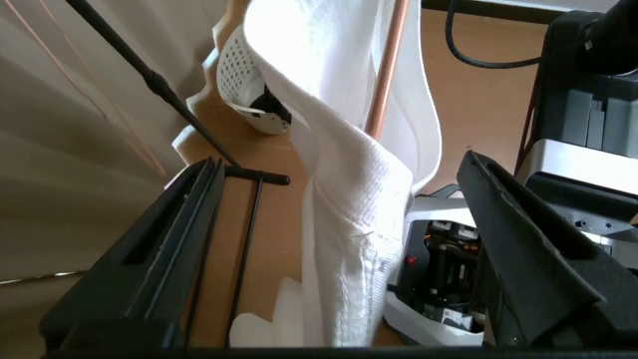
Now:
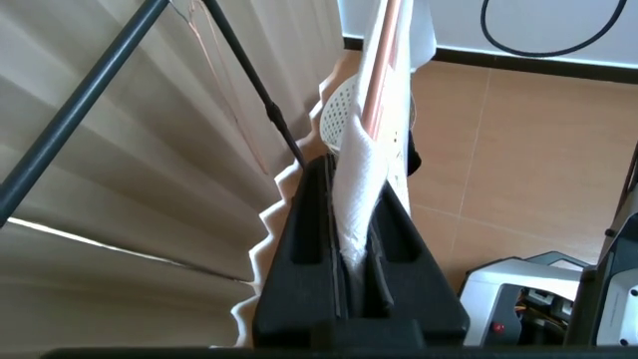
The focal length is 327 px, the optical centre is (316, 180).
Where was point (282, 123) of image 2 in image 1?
[169, 92]
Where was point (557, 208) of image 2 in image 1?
[450, 141]
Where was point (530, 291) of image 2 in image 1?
[434, 222]
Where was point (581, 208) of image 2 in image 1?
[468, 139]
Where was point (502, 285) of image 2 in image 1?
[413, 222]
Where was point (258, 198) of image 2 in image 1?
[158, 171]
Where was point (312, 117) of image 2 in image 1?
[206, 67]
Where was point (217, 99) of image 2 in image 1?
[75, 63]
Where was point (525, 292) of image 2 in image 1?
[430, 223]
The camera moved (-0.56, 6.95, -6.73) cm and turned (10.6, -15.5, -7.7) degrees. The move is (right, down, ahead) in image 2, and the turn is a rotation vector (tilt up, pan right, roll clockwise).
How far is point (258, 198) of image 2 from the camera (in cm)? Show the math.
In image 1: (158, 171)
Lens distortion: small
With the camera's turn undone = (158, 171) rotated by (-10.6, 15.5, 7.7) degrees = (254, 216)
Parallax in y = 216 − 198 = 18 px
Pixels from centre = 216 − 180 = 36 px
Depth = (focal length × move down − pixels from centre × move ahead) / parallax = (327 × 6.95 − 36 × (-6.73)) / 18 = (2272.65 − (-242.28)) / 18 = 2514.93 / 18 = 139.7 cm
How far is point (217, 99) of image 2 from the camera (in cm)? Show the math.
In image 1: (75, 63)
Lens distortion: small
With the camera's turn undone = (75, 63) rotated by (-10.6, 15.5, 7.7) degrees = (209, 118)
Parallax in y = 118 − 99 = 19 px
Pixels from centre = 118 − 180 = -62 px
Depth = (focal length × move down − pixels from centre × move ahead) / parallax = (327 × 6.95 − (-62) × (-6.73)) / 19 = (2272.65 − 417.26) / 19 = 1855.39 / 19 = 97.7 cm
